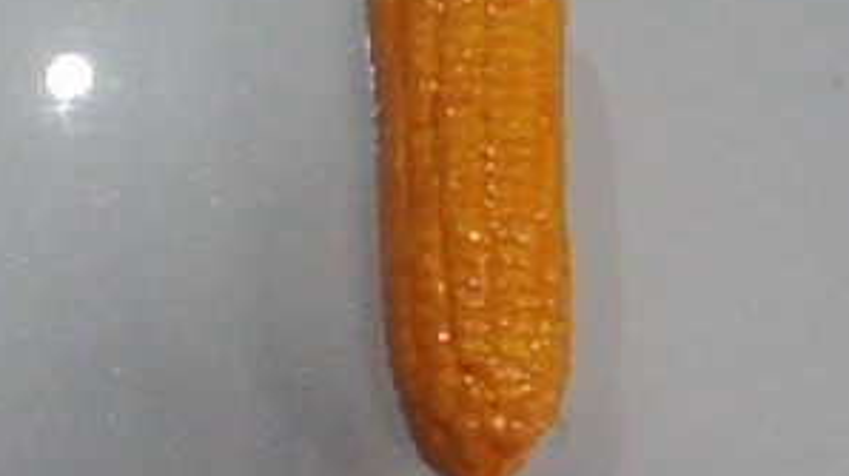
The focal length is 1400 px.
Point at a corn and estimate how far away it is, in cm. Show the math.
Position in the image: (468, 9)
Endpoints: (382, 192), (561, 187)
Size in the image = √((561 − 382)² + (192 − 187)²) = 179 px
Physical size ≈ 3.6 cm
Depth = focal length × physical size / size in the image = 1400 × 3.6 / 179 = 28.2 cm
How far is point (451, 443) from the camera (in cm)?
27.5
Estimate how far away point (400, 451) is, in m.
0.305
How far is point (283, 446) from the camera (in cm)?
30.7
